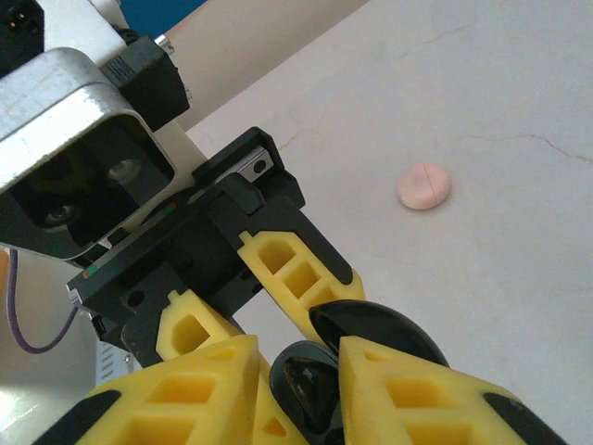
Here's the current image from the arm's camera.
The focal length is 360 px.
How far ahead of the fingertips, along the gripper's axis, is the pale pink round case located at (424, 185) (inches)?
Around 10.1 inches forward.
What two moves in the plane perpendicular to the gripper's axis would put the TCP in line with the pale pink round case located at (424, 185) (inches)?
It's 4.7 inches right and 2.0 inches down in the gripper's frame.
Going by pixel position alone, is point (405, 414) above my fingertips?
No.
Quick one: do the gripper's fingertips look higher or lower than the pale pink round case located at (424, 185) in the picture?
In the picture, the gripper's fingertips appear lower than the pale pink round case located at (424, 185).
